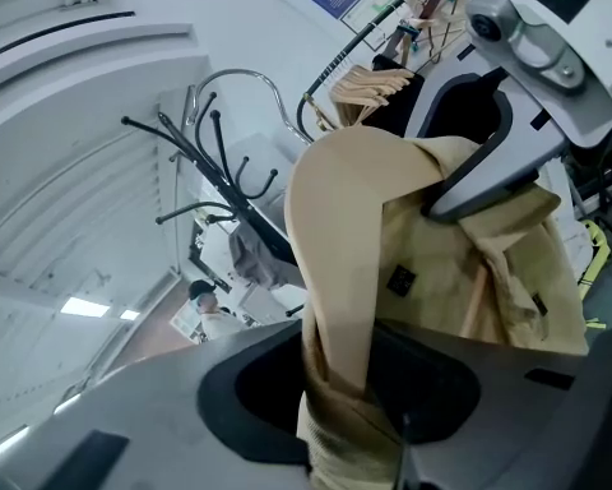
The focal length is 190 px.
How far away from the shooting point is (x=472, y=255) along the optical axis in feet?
0.38

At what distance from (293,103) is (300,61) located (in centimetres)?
21.0

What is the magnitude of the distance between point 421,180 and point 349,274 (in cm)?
7.3

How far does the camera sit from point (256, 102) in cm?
92.2

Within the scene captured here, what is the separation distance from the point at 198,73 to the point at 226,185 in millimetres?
1151

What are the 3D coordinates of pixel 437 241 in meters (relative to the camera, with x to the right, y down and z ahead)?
(0.092, -0.001, 0.117)

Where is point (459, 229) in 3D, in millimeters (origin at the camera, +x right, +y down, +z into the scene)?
(114, -10, 117)

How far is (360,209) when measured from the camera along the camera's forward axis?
0.09 metres

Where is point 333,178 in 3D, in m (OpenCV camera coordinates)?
(0.013, -0.033, 0.091)

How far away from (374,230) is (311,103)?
0.73m

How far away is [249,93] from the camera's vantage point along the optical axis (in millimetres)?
902

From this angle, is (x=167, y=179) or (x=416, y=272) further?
(x=167, y=179)

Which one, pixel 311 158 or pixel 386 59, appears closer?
pixel 311 158

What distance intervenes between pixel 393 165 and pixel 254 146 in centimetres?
96.9

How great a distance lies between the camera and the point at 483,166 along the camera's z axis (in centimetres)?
7.5

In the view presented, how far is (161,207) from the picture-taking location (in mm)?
2463

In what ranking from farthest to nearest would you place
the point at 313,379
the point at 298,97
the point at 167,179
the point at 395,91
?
the point at 167,179 → the point at 298,97 → the point at 395,91 → the point at 313,379

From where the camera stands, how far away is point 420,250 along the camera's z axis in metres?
0.12

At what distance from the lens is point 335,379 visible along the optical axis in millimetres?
77

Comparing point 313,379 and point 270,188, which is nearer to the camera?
point 313,379

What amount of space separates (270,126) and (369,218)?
44.79 inches

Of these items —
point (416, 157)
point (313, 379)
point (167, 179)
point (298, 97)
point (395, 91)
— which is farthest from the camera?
point (167, 179)

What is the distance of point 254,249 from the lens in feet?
1.66
